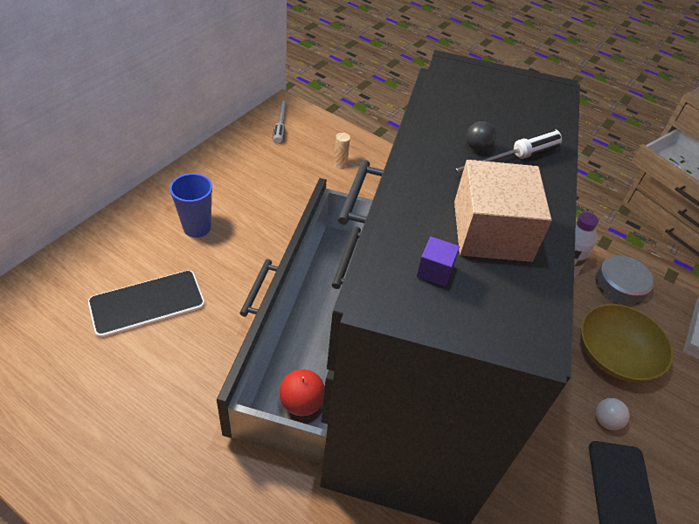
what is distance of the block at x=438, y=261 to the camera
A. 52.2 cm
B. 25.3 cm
A. 52.2 cm
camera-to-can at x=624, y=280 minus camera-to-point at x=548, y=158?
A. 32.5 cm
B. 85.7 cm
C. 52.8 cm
A. 32.5 cm
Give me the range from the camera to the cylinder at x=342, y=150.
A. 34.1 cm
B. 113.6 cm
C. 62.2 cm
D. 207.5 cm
B. 113.6 cm
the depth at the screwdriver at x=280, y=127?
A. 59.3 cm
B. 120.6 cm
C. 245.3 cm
B. 120.6 cm
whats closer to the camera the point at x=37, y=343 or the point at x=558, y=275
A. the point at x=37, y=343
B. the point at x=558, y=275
B. the point at x=558, y=275
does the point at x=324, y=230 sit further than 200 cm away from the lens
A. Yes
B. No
B. No
